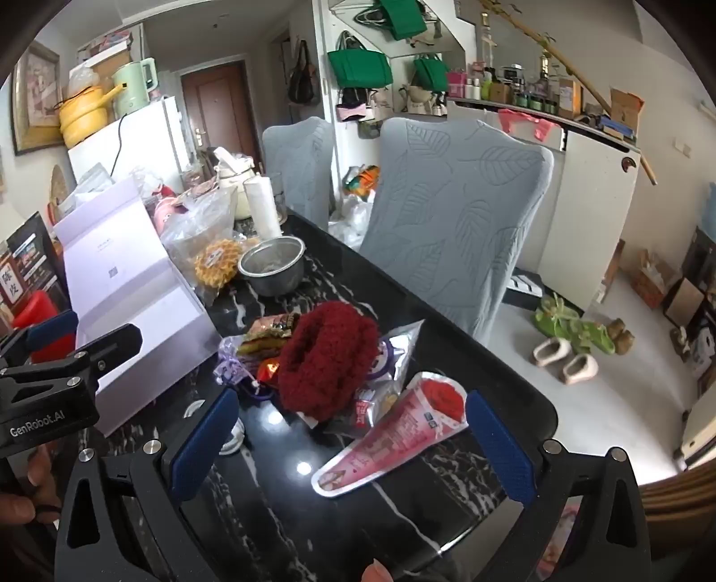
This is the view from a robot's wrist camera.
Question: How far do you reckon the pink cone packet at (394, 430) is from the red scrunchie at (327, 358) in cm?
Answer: 8.9cm

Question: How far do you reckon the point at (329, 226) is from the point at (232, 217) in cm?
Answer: 159.9cm

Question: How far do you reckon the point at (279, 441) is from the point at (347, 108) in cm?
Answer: 204.7cm

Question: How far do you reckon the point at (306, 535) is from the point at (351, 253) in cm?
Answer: 40.0cm

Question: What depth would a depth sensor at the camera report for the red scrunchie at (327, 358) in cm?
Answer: 19.9cm

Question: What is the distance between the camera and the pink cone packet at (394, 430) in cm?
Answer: 21.8cm

